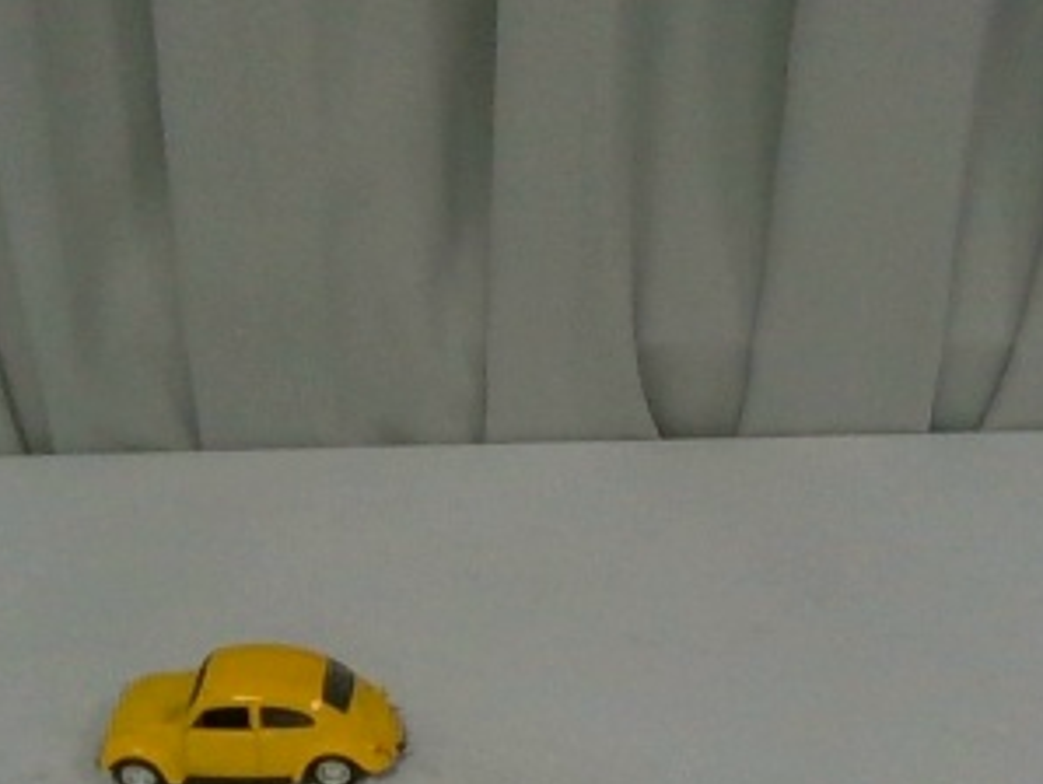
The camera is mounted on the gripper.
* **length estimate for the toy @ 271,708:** 9 cm
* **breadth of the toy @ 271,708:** 5 cm
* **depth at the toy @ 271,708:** 45 cm
